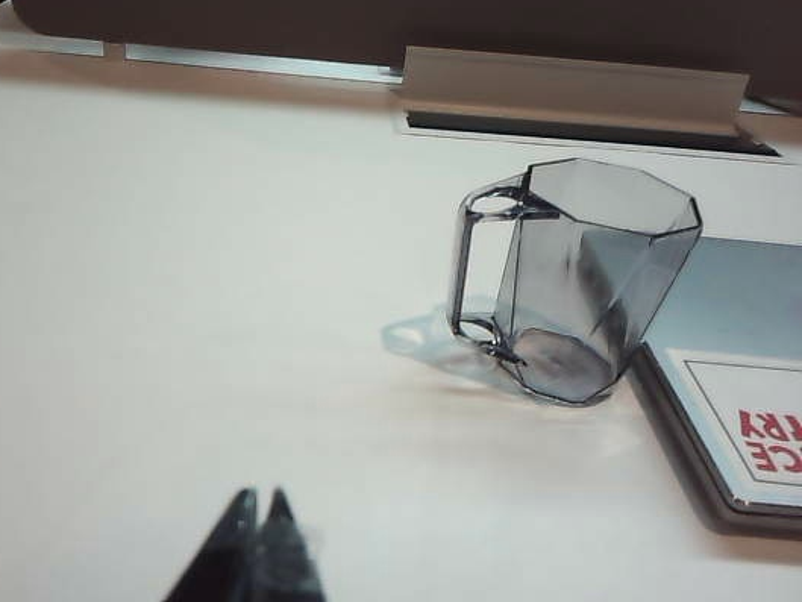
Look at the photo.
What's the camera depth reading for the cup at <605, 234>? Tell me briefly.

Maybe 0.289 m.

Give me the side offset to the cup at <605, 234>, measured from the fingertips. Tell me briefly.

Roughly 0.123 m to the right for the cup at <605, 234>.

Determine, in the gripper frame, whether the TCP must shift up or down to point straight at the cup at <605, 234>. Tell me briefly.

Move the gripper down.

